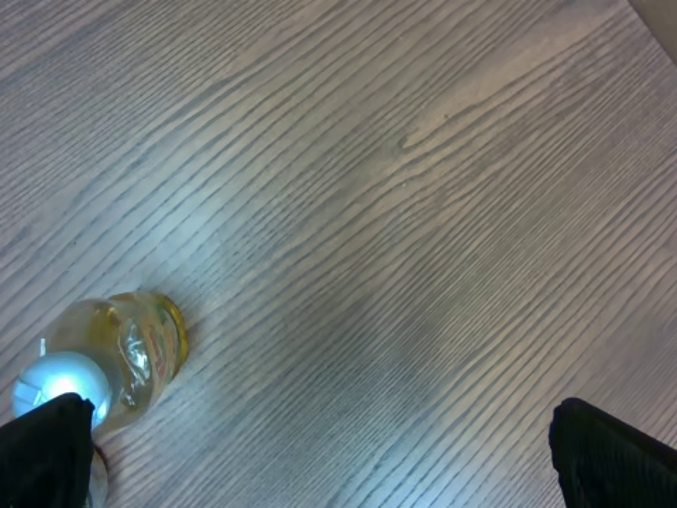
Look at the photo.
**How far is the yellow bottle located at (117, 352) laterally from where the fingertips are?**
I'd say 88 millimeters left.

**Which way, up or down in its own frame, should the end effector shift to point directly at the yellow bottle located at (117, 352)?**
Move the gripper down.

